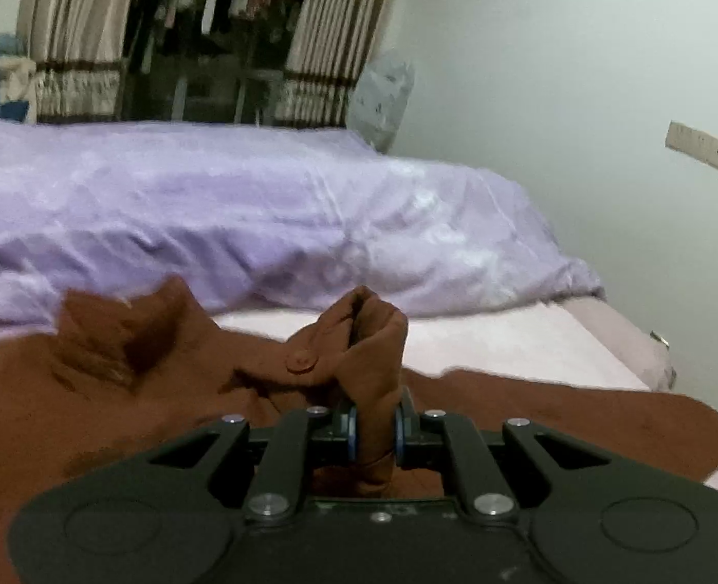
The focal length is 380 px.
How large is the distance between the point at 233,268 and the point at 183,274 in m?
0.055

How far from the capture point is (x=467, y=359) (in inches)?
15.96

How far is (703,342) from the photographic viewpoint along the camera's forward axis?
0.777 m

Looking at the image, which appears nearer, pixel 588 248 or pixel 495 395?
pixel 495 395

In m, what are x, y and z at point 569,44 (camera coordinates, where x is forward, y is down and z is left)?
(1.096, -0.964, -0.786)

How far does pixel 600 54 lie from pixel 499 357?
50.83 inches

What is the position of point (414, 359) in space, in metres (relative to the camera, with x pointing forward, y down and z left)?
(0.391, 0.070, -0.057)

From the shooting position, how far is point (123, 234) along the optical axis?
0.366 metres

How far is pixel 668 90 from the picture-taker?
0.787 metres

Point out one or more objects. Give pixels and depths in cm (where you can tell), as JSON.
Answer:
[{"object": "pale wall", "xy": [605, 120], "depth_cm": 103.2}, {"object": "brown button", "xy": [302, 363]}, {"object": "rumpled purple duvet", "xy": [219, 212], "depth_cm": 44.6}, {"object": "socket plate", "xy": [700, 146], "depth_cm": 73.3}, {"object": "large brown coat", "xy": [96, 418], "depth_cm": 22.0}]

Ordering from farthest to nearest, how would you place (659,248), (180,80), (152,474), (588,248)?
1. (180,80)
2. (588,248)
3. (659,248)
4. (152,474)

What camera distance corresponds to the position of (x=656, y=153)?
87.7 centimetres

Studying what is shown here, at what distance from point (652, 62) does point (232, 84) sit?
9.830 ft

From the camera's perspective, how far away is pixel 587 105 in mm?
1085

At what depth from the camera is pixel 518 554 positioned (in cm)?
4.4

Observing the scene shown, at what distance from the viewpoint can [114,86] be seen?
159.6cm

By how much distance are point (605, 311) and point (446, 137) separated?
148.6cm
